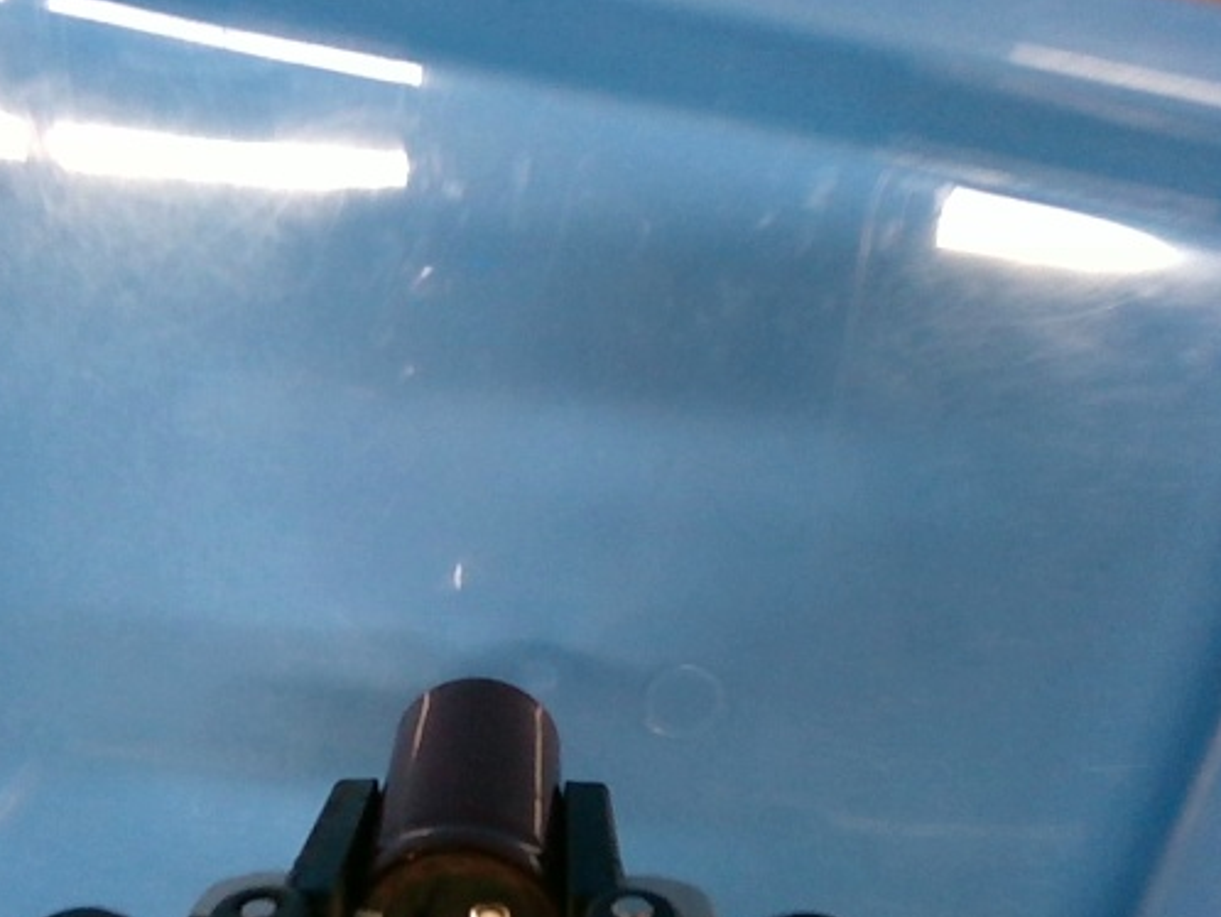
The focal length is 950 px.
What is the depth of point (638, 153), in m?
0.16
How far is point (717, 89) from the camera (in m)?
0.16
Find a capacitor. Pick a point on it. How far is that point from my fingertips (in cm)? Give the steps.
Where the fingertips would meet: pixel (468, 872), depth ≈ 16.4 cm
Capacitor: pixel (462, 908), depth ≈ 13.2 cm
Ahead = object depth − fingertip depth = 13.2 − 16.4 = -3.2 cm
Right of the fingertips ≈ 0.1 cm
Down from the fingertips ≈ -0.7 cm
Total distance = √(ahead² + right² + down²) = √((-3.2)² + 0.1² + (-0.7)²) = 3.3 cm
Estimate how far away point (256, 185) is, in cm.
16.4
